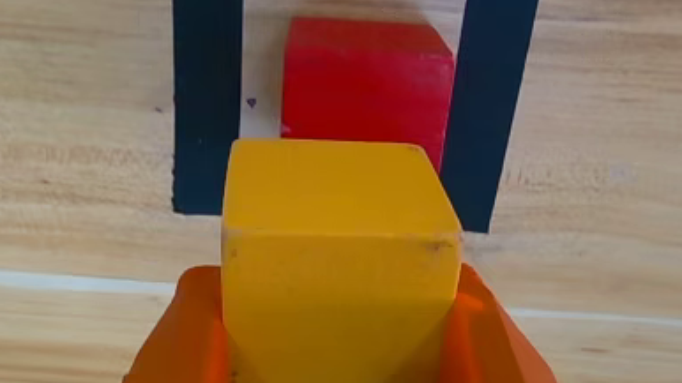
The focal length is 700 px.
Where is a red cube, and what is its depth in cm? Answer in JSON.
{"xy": [368, 90], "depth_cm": 16.7}
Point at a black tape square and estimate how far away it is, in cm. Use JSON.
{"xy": [207, 41], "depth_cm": 19.9}
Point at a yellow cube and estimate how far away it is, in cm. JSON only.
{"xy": [338, 272], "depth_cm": 11.8}
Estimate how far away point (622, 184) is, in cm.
21.5
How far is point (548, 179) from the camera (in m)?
0.215
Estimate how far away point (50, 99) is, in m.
0.209
